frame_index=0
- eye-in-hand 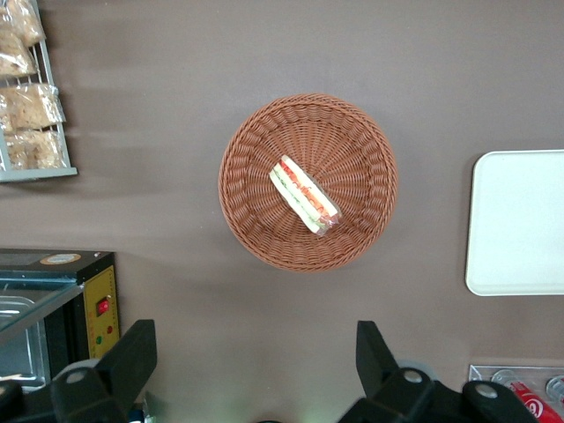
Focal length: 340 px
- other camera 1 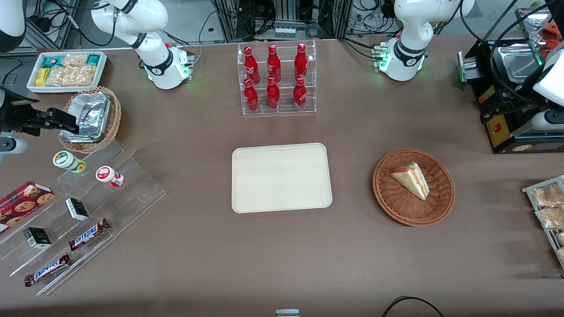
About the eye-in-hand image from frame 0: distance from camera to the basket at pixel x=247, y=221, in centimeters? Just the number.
60.5
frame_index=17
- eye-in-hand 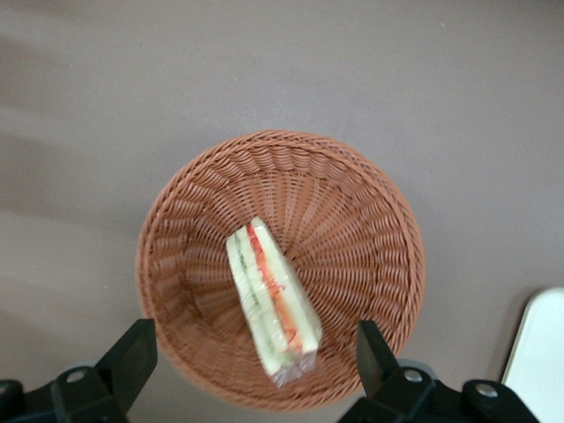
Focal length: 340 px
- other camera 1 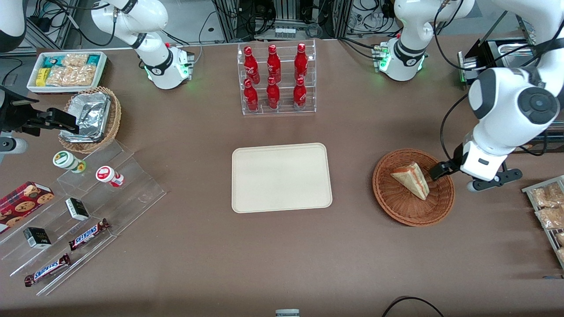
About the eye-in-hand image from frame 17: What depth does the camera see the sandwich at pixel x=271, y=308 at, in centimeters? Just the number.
30.1
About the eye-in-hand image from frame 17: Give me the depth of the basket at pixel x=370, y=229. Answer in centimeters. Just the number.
38.2
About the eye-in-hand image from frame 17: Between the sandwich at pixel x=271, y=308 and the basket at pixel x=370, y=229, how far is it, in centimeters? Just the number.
15.1
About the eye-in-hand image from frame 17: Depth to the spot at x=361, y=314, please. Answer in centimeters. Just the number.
39.2
